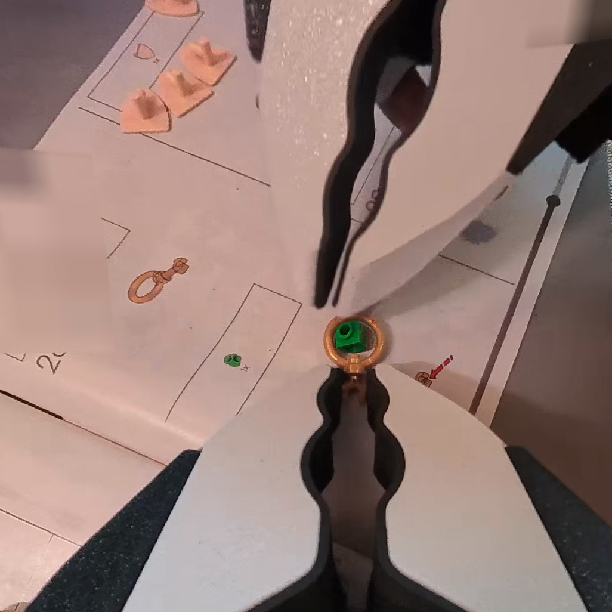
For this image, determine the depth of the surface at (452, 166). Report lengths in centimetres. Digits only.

11

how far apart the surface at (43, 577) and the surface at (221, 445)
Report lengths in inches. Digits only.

3

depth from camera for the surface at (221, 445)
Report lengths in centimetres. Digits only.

10

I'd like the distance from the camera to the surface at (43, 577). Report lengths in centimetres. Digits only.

12

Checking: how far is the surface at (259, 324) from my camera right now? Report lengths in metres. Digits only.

0.16

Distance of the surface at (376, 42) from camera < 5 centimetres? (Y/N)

N

